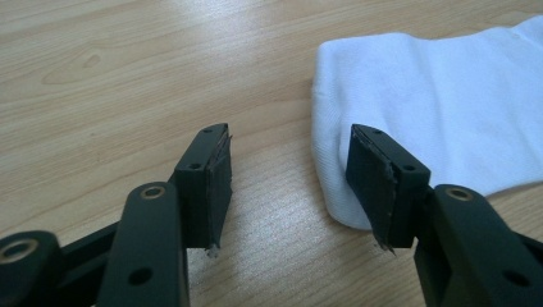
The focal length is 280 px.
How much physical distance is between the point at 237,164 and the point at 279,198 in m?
0.022

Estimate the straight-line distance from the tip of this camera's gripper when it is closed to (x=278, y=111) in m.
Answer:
0.023

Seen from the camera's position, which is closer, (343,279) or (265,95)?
(343,279)

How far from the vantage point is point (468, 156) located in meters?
0.113

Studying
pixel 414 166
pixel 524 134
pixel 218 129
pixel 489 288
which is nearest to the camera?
pixel 489 288

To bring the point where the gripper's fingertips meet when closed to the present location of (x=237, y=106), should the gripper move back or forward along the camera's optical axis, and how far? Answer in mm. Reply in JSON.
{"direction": "forward", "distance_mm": 19}

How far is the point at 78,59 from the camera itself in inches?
5.48

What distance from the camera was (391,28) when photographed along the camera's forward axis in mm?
152

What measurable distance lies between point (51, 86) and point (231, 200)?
105 millimetres

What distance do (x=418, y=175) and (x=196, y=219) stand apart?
2.27 inches

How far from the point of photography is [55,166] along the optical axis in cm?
11.2

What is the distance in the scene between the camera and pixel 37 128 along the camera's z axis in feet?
0.395

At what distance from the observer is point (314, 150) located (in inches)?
4.49

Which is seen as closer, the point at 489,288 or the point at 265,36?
the point at 489,288

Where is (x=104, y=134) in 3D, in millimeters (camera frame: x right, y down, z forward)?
(-72, -8, 119)

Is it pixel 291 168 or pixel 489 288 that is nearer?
pixel 489 288

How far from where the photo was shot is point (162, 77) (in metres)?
0.134

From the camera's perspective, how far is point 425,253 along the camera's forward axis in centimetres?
6.9

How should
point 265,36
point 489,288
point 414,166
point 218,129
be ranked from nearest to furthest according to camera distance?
point 489,288
point 414,166
point 218,129
point 265,36

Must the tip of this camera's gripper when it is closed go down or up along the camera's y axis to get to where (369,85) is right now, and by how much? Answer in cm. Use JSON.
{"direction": "up", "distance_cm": 2.4}

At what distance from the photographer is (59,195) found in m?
0.107

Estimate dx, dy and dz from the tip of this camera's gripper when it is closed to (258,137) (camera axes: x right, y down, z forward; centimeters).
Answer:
(-1.1, -0.2, 1.2)

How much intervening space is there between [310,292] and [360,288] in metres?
0.017

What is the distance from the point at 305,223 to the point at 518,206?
83 millimetres

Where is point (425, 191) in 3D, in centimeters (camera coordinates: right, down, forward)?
(3.9, 0.9, 7.0)

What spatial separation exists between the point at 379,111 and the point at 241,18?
0.313 ft

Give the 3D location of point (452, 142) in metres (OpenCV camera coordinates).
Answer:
(0.076, -0.005, 0.116)
